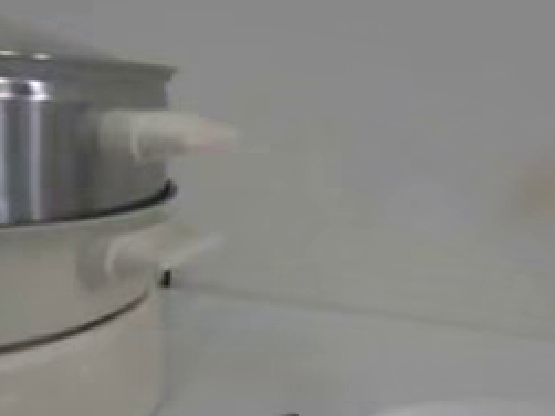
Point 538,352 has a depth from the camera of 0.615 meters.
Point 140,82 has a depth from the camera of 0.397 meters.
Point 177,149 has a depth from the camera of 0.368 meters.
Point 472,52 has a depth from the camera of 0.643 meters.
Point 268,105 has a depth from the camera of 0.703 meters.
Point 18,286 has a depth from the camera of 0.354 meters.
